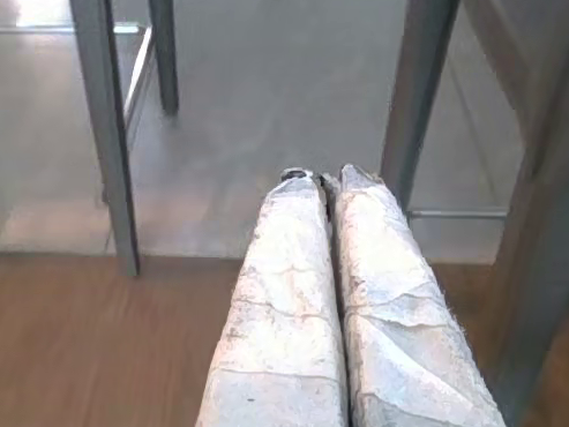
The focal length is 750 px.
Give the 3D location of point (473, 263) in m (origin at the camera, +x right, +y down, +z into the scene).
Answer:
(0.288, 0.077, 1.151)

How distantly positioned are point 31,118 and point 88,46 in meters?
0.591

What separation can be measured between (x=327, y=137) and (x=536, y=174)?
0.993 m

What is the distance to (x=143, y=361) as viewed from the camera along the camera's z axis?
98.4cm

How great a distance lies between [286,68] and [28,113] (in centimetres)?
52.9

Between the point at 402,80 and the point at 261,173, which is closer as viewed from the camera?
the point at 402,80

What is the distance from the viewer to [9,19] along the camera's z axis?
1.700 meters

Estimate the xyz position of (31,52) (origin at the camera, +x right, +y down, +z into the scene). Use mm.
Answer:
(-537, -342, 1589)

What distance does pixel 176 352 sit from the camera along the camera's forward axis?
997 millimetres

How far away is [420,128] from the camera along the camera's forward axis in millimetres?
848

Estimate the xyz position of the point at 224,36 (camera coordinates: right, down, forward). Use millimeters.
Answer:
(-133, -391, 1674)

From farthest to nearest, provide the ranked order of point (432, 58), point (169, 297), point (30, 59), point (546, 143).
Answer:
point (30, 59) → point (169, 297) → point (432, 58) → point (546, 143)

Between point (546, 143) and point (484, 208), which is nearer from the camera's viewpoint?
point (546, 143)

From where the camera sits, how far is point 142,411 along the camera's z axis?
3.036 feet

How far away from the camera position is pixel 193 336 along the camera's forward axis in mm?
1019

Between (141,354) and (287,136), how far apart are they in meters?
0.551

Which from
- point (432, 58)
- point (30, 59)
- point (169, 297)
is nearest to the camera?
point (432, 58)

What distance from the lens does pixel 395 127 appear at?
2.818 ft

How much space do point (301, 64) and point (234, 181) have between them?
0.420 m

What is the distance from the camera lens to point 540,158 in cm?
39.9

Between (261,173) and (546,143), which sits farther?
(261,173)

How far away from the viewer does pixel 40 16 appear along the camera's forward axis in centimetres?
170.8

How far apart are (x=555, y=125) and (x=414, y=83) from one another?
1.431 feet
